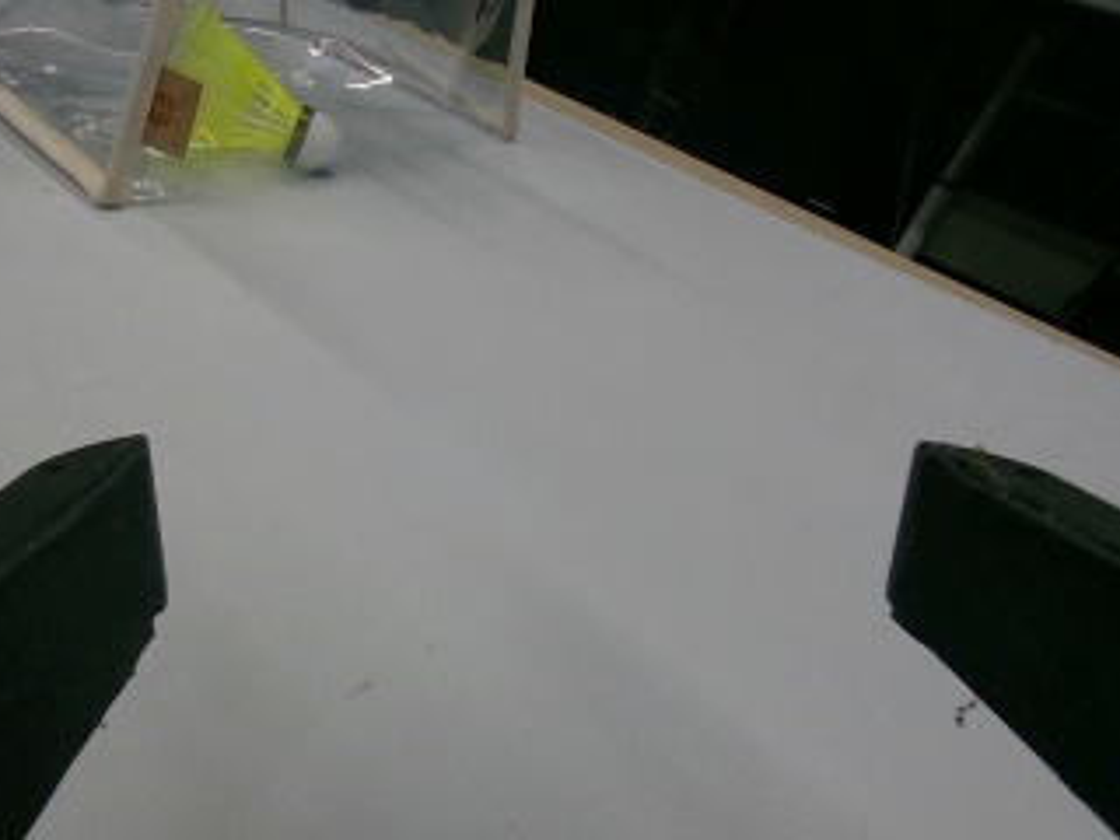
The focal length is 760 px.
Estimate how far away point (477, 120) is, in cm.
46.5
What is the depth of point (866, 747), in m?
0.184
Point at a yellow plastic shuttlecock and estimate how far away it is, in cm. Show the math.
Position in the image: (246, 117)
Edges: (198, 151), (270, 75)
Size in the image = √((270 - 198)² + (151 - 75)²) = 105 px
Real size ≈ 4.9 cm
Distance from the camera = focal length · real size / size in the image = 760 · 4.9 / 105 = 35.5 cm
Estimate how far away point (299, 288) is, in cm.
28.9
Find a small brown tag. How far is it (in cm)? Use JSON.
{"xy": [176, 96], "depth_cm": 29.8}
